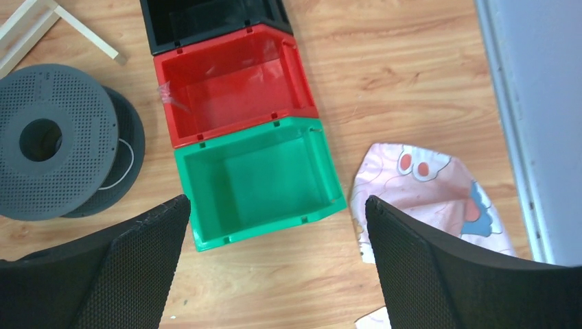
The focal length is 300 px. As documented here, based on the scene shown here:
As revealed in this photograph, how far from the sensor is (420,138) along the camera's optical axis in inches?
16.23

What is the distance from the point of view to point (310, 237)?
400 mm

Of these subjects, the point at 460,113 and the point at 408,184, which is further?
the point at 460,113

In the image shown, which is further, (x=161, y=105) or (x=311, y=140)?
(x=161, y=105)

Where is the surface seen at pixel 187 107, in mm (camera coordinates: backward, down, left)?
(-400, -74, 137)

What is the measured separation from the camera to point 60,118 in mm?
367

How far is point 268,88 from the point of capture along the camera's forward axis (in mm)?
427

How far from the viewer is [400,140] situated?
0.41 metres

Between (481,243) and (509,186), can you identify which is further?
(509,186)

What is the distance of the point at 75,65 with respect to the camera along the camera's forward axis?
17.64 inches

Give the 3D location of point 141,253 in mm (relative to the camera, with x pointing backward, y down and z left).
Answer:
(-100, 31, 50)

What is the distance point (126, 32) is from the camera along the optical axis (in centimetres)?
45.2

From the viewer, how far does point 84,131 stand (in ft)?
1.19

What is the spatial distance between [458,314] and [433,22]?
1.551ft

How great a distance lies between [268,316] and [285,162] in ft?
0.68

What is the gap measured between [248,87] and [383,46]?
20.8 cm

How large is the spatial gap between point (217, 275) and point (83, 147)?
235 mm
